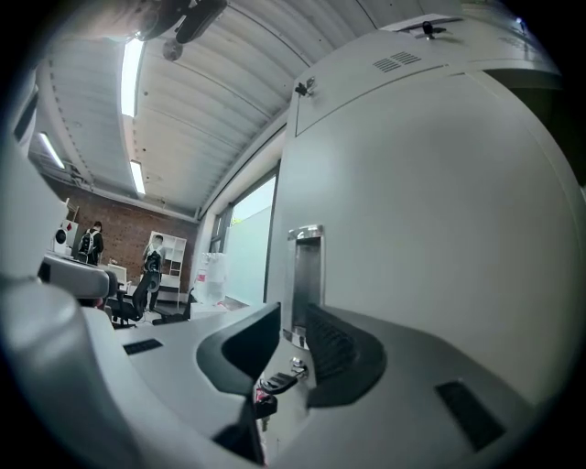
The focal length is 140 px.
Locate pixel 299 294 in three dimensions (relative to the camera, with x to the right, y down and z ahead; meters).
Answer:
(0.005, 0.058, 0.128)

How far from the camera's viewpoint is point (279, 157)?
1625mm

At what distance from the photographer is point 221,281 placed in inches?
41.34

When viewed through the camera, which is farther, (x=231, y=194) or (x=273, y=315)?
(x=231, y=194)

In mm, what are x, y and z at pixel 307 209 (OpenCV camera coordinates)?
(13, -28, 147)

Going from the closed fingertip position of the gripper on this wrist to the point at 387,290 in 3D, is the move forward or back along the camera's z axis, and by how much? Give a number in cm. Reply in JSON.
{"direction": "back", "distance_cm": 3.0}

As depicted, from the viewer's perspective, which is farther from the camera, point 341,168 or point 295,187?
point 295,187

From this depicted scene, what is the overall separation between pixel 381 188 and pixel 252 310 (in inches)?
5.31

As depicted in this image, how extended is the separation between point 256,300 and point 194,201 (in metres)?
3.30

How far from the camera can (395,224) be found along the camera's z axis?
83 millimetres

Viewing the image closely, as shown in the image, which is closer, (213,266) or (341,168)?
(341,168)

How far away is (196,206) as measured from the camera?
3.45 m

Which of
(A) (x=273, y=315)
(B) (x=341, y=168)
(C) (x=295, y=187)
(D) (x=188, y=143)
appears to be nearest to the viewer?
(A) (x=273, y=315)

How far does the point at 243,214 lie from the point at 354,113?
7.813ft

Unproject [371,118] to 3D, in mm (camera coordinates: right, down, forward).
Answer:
(83, -126, 112)

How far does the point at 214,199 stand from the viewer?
280.7 cm

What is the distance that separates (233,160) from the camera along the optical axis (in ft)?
6.55

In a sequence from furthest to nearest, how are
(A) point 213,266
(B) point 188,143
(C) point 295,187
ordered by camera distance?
(B) point 188,143
(A) point 213,266
(C) point 295,187

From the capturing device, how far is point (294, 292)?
0.438 ft

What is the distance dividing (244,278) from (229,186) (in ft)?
5.19

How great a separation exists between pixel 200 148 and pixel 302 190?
2.49m

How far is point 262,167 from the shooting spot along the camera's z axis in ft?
5.92

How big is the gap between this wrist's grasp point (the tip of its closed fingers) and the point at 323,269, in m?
0.04

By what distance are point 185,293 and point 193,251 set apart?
1.22 meters

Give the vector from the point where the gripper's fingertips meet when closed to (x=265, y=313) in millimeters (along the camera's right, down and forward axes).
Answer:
(-13, 1, -21)

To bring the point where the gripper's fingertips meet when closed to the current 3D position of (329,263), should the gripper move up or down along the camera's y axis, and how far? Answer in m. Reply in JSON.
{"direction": "up", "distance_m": 0.029}

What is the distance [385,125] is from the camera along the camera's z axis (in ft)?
0.33
